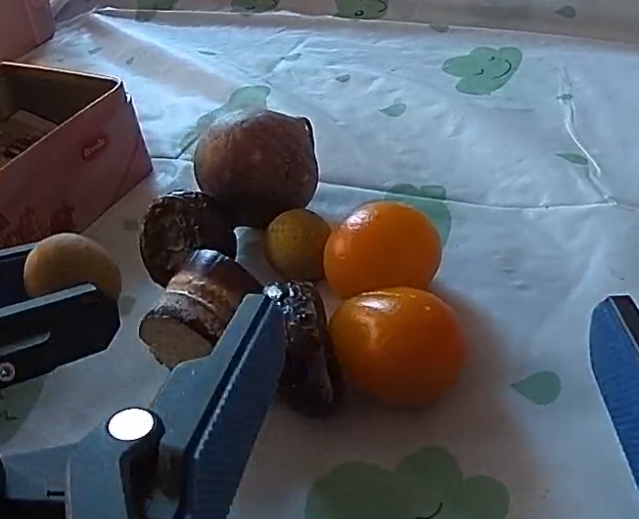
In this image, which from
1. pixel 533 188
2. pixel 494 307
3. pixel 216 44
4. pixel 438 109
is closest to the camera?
pixel 494 307

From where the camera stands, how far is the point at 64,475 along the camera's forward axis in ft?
0.257

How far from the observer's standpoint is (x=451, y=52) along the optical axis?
345 millimetres

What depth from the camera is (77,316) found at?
0.146m

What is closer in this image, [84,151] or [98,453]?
[98,453]

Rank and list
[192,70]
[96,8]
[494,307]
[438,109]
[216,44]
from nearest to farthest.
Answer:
[494,307]
[438,109]
[192,70]
[216,44]
[96,8]

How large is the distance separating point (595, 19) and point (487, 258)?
22.6cm

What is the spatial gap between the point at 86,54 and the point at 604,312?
0.449 metres

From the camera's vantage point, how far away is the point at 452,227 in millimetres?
225

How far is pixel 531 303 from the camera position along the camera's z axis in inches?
7.42

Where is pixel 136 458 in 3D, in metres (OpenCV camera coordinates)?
(-0.026, 0.028, 0.077)

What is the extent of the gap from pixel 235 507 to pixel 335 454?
3.2 cm

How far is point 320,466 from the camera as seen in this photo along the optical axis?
16.2 cm

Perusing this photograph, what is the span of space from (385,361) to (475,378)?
35mm

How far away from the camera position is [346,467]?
160mm

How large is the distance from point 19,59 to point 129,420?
1.698 feet

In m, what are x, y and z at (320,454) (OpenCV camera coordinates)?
(-0.001, 0.055, 0.164)

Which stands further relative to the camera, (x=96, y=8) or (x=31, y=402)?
(x=96, y=8)

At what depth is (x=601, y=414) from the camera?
152 millimetres

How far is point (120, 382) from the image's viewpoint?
194 mm

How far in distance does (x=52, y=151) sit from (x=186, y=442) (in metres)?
0.199

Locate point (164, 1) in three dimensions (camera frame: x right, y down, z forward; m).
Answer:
(-0.140, -0.213, 0.472)

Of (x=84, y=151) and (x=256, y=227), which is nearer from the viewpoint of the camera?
(x=256, y=227)
